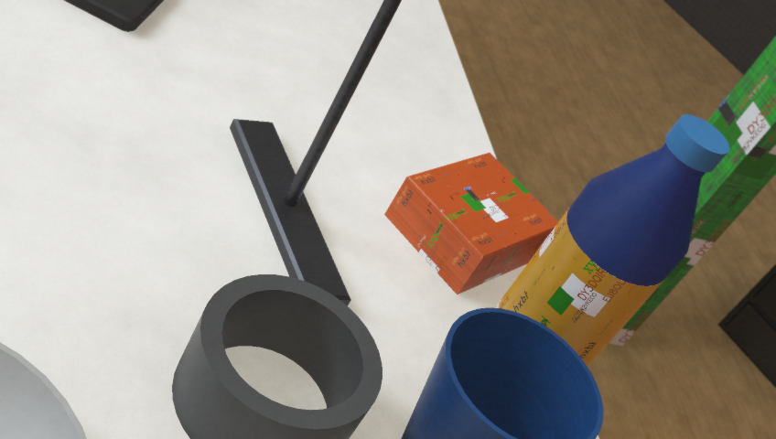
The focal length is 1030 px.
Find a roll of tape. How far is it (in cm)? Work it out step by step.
Position in the image: (286, 332)
Opposite edges: (181, 356), (380, 356)
Apparent size = 380 - 181 = 199 px
Real size ≈ 10.2 cm
Depth = focal length × real size / apparent size = 1030 × 10.2 / 199 = 52.8 cm
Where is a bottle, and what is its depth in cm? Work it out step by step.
Position in the image: (618, 240)
Opposite edges: (553, 330), (709, 122)
Apparent size = √((709 - 553)² + (330 - 122)²) = 260 px
Real size ≈ 14.3 cm
Depth = focal length × real size / apparent size = 1030 × 14.3 / 260 = 56.6 cm
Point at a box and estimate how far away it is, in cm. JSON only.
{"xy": [470, 220], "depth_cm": 68.2}
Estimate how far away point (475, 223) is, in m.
0.682
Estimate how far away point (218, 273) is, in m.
0.603
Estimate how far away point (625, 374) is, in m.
2.099
